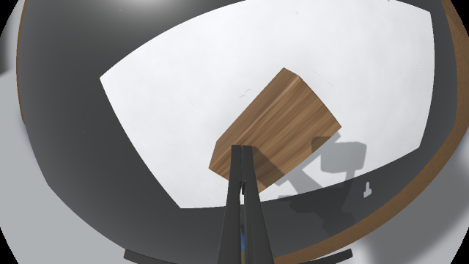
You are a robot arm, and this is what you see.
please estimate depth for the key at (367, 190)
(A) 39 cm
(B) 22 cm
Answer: (B)
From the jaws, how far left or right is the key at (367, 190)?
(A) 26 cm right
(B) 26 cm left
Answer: (A)
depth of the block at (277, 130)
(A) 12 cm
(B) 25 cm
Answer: (A)
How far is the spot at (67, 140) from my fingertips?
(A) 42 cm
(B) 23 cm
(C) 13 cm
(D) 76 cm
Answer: (A)
